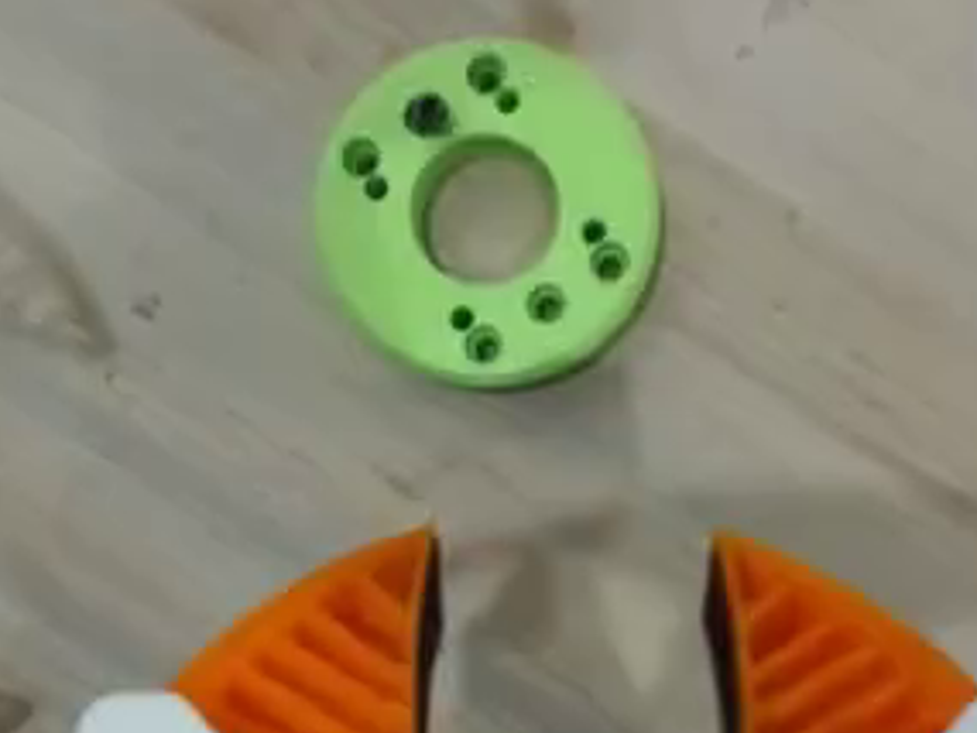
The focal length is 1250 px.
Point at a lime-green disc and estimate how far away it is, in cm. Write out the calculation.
Position in the image: (491, 94)
Edge pixels: (488, 39), (488, 385)
Apparent size = 385 − 39 = 346 px
True size ≈ 8.8 cm
Distance = focal length × true size / apparent size = 1250 × 8.8 / 346 = 31.8 cm
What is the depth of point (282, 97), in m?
0.341
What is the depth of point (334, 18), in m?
0.340
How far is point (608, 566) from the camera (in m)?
0.339
